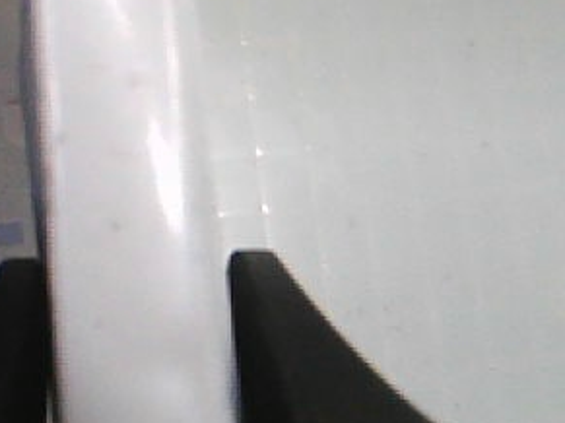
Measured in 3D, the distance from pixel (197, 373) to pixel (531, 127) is 27.2 centimetres.
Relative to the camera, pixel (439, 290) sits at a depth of 32.5 centimetres.
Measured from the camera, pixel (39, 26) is 9.1 centimetres away.
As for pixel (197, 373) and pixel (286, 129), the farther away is pixel (286, 129).
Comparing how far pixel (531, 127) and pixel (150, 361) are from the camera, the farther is pixel (531, 127).
